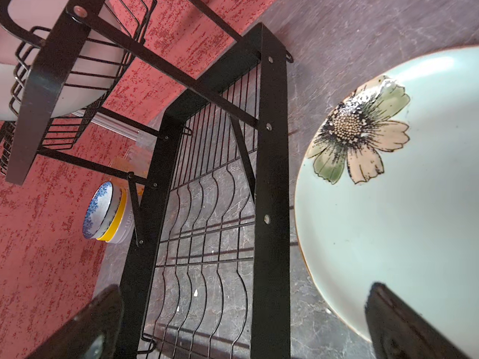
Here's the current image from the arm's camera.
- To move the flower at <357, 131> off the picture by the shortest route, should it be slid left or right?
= right
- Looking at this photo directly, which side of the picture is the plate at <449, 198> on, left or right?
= right
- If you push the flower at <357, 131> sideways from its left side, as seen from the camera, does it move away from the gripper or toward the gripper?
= away from the gripper
